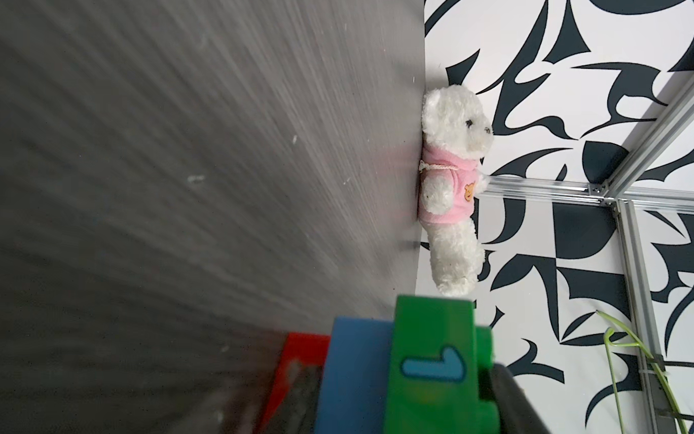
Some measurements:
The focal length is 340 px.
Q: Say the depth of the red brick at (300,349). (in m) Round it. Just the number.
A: 0.11
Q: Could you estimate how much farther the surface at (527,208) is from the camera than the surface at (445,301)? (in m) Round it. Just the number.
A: 0.65
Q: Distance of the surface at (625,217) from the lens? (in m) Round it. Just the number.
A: 0.64
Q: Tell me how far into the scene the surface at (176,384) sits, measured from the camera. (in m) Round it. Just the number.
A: 0.07
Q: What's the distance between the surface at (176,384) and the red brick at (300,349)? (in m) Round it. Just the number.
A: 0.05
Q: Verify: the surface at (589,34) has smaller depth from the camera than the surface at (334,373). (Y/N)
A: N
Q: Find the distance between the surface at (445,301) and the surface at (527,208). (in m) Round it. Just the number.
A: 0.76
